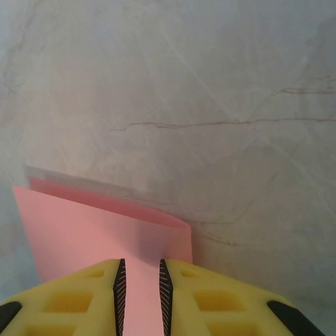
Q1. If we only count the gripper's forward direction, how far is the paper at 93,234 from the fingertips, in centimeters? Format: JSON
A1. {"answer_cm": 2.9}

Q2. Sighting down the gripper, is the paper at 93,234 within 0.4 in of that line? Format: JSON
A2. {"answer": false}

